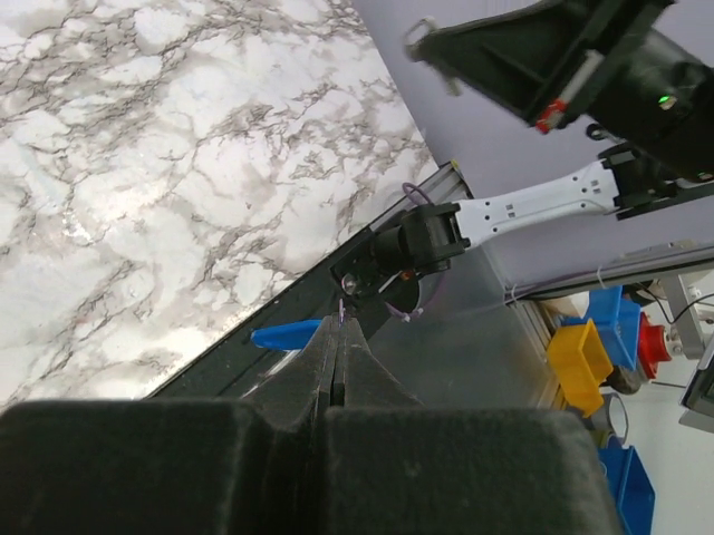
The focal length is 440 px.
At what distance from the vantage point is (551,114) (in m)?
0.26

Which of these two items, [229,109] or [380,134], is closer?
[229,109]

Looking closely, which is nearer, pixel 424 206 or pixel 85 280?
pixel 85 280

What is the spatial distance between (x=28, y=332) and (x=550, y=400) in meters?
0.92

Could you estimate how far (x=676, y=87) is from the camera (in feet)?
0.81

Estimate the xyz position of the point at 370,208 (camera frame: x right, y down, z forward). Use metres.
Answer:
(0.017, -0.099, 0.676)

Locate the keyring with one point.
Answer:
(340, 313)

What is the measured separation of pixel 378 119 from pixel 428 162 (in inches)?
5.25

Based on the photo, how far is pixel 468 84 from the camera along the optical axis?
0.902 ft

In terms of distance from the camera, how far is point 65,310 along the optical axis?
38.0 centimetres

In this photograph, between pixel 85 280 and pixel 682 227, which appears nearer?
pixel 85 280

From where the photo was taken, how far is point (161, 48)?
19.41 inches

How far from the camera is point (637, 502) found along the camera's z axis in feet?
6.77

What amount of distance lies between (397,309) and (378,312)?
0.130ft

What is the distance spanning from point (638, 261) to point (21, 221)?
2.752ft

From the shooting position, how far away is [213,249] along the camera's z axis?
487mm

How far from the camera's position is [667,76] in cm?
24.6

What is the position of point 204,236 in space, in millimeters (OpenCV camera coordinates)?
(-172, -40, 483)
